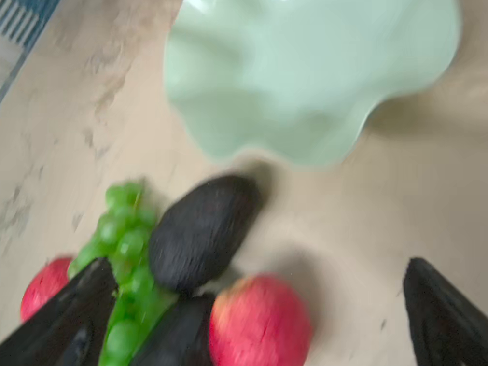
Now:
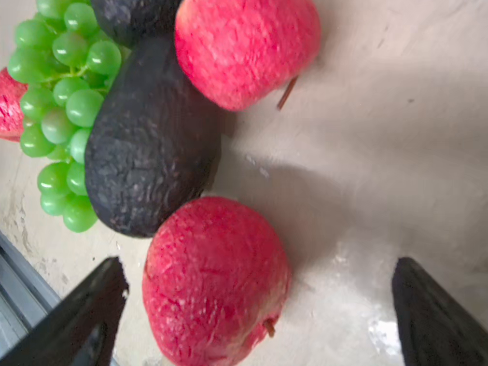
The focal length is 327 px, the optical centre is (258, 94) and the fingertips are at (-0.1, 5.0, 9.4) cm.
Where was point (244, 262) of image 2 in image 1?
out of view
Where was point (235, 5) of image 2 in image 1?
[257, 334]
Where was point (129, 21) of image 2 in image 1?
[175, 287]
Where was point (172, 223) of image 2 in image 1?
out of view
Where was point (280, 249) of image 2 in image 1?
out of view
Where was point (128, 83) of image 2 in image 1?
[166, 348]
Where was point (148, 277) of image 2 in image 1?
out of view
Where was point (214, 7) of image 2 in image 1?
[243, 329]
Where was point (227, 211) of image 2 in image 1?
out of view
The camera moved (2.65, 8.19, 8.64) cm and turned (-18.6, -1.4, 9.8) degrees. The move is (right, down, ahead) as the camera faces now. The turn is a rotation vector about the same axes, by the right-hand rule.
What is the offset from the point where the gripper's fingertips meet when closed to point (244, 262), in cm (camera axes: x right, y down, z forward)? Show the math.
Match in image 1: out of view, so can't triangulate
Depth ≈ 11.3 cm
Right of the camera ≈ -0.5 cm
Down from the camera ≈ 5.4 cm
From the fingertips = (right, down, depth) − fingertips = (-0.5, 5.4, 11.3) − (-0.1, 5.0, 9.4) = (-0.4, 0.4, 1.9) cm
Between the fingers? maybe
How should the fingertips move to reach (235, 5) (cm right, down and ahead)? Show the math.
Match in image 1: (257, 334)
Lens distortion: small, but non-square pixels can throw off triangulation
Depth ≈ 10.9 cm
Right of the camera ≈ -0.8 cm
Down from the camera ≈ -2.8 cm
From the fingertips = (right, down, depth) − fingertips = (-0.8, -2.8, 10.9) − (-0.1, 5.0, 9.4) = (-0.7, -7.8, 1.5) cm
Between the fingers? no
